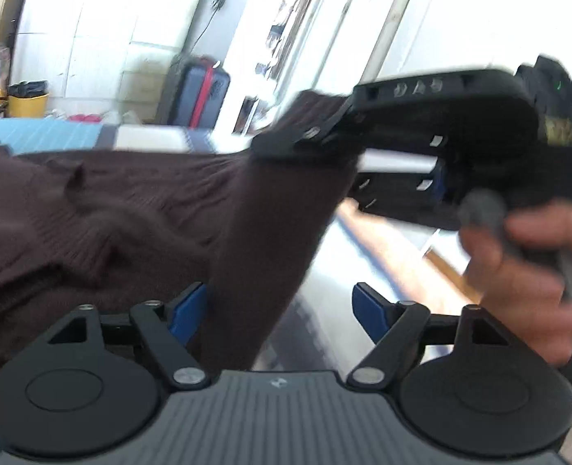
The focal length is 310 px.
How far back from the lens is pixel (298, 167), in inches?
approximately 5.7 inches
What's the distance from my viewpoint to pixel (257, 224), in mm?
approximately 150 millimetres
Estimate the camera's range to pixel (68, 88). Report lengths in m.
approximately 1.278 metres
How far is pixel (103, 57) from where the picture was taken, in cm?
approximately 133.1 centimetres
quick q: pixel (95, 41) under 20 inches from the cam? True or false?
false
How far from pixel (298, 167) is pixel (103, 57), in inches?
approximately 73.3 inches
